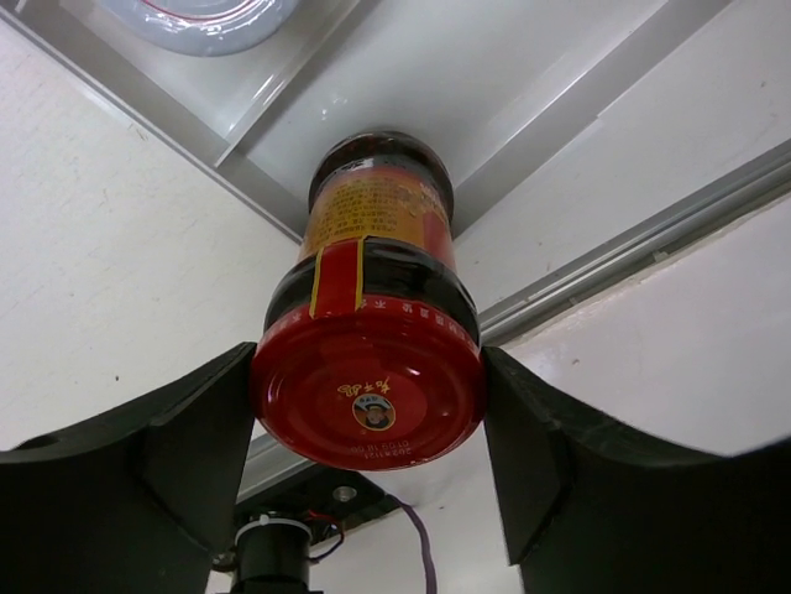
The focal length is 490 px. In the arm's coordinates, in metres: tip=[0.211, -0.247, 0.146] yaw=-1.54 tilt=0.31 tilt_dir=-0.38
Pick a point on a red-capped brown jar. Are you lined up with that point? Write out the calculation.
Red-capped brown jar: pixel (367, 384)
Where the gripper would land: (368, 356)
Gap right in the image ≈ -0.002 m
Gap up in the image ≈ 0.013 m (measured parallel to the ground, though from here the point appears below the landing spot)
Image right, in the arm's axes = (cos(yaw), sin(yaw)) = (cos(-1.54), sin(-1.54)) = (0.031, -1.000)
Image up, in the arm's axes = (-sin(yaw), cos(yaw)) = (1.000, 0.031)
Move = gap right × image right + gap up × image up = -0.002 × (0.031, -1.000) + 0.013 × (1.000, 0.031) = (0.013, 0.002) m
Target = tip + move = (0.211, -0.247) + (0.013, 0.002) = (0.224, -0.245) m
Length of the move = √(0.013² + 0.002²) = 0.013 m
Lined up (within 0.02 m)? 0.013 < 0.02, so yes
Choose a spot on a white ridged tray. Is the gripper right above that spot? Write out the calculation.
White ridged tray: pixel (408, 74)
Where the gripper would land: (368, 356)
Gap right in the image ≈ 0.032 m
Gap up in the image ≈ 0.058 m
Image right, in the arm's axes = (cos(yaw), sin(yaw)) = (cos(-1.54), sin(-1.54)) = (0.031, -1.000)
Image up, in the arm's axes = (-sin(yaw), cos(yaw)) = (1.000, 0.031)
Move = gap right × image right + gap up × image up = 0.032 × (0.031, -1.000) + 0.058 × (1.000, 0.031) = (0.059, -0.030) m
Target = tip + move = (0.211, -0.247) + (0.059, -0.030) = (0.270, -0.277) m
Length of the move = √(0.059² + (-0.030)²) = 0.066 m
Lined up (within 0.02 m)? 0.066 ≥ 0.02, so no
